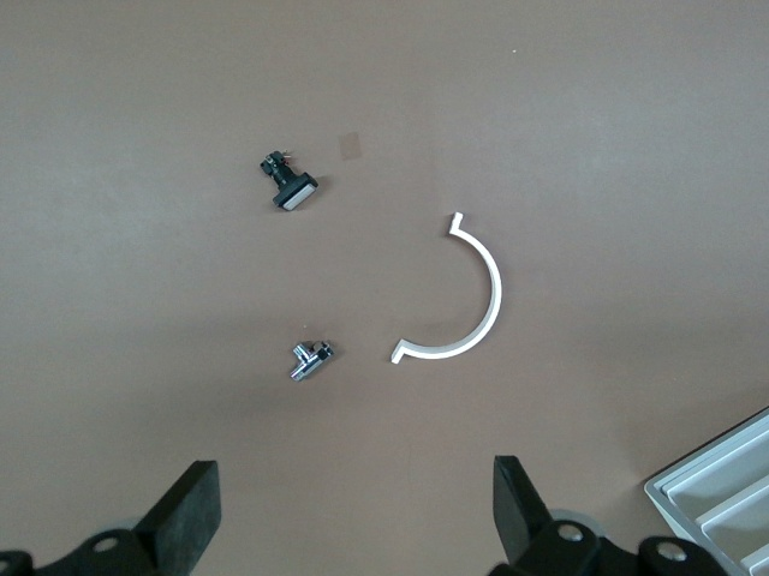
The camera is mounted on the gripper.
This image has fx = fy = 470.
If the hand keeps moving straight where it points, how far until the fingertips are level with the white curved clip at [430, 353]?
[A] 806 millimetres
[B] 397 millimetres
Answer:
B
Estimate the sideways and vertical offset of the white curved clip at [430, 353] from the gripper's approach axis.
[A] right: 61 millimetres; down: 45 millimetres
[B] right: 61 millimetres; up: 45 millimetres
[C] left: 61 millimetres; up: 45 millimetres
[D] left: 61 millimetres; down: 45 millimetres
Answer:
A
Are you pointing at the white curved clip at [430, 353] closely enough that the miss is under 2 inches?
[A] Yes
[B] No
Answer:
B
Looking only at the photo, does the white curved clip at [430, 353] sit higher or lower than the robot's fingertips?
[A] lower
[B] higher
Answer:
B
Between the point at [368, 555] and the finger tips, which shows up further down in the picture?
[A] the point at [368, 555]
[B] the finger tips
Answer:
A
